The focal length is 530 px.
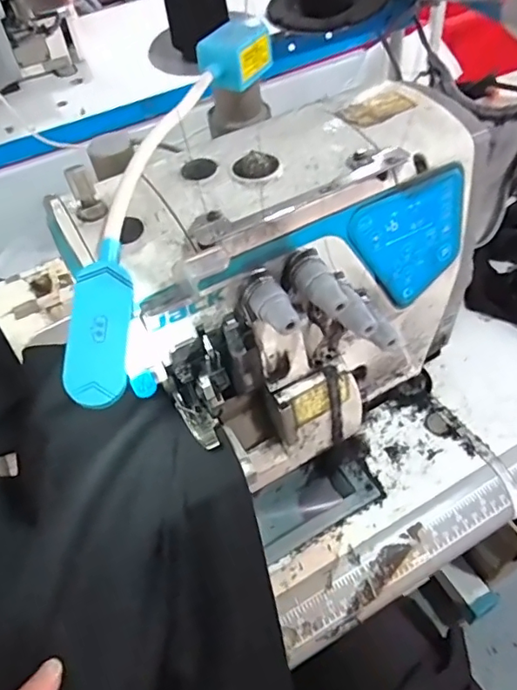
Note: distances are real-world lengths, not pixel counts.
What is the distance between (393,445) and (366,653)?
0.644ft

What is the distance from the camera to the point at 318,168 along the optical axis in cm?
33.8

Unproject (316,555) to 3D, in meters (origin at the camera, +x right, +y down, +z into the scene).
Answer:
(0.046, 0.166, 0.417)

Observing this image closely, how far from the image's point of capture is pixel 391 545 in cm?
41.9

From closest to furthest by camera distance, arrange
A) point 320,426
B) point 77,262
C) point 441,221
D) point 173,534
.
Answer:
point 77,262, point 173,534, point 441,221, point 320,426

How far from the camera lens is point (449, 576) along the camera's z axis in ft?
3.254

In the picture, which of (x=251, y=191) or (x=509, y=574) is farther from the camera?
(x=509, y=574)

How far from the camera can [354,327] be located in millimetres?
342

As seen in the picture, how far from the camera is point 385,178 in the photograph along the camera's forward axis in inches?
13.58

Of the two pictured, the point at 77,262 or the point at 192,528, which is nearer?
the point at 77,262

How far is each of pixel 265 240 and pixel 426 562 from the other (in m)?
0.288

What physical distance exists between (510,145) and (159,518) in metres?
0.480

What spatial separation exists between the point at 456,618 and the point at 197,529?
923 millimetres

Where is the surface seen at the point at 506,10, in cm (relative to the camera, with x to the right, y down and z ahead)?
(20.9, -28.1, 44.4)

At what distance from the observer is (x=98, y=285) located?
0.920 feet

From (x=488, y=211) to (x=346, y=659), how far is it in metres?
0.474

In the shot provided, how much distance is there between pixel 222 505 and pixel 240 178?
0.213m

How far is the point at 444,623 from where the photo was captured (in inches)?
41.80

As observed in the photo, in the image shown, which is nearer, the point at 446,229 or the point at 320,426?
the point at 446,229

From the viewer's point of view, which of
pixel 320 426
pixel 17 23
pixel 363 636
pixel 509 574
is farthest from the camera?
pixel 509 574

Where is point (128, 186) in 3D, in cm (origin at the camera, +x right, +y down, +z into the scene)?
(-7.4, -9.0, 30.1)

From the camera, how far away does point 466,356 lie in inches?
20.62

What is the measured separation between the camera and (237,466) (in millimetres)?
362
